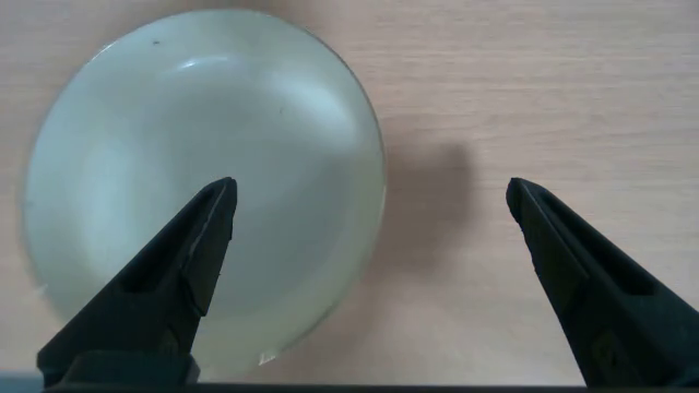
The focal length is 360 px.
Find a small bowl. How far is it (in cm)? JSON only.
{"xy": [218, 109], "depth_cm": 17.7}
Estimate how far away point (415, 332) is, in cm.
14.8
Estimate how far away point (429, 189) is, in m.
0.164
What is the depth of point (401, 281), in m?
0.154
